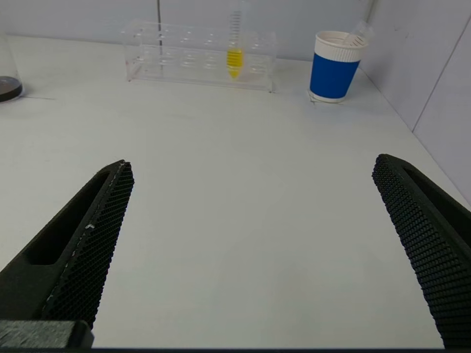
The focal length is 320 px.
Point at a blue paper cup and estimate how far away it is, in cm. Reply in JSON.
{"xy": [336, 55], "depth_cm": 45.3}
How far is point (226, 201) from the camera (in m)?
0.310
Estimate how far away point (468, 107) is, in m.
0.350
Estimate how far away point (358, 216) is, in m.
0.307
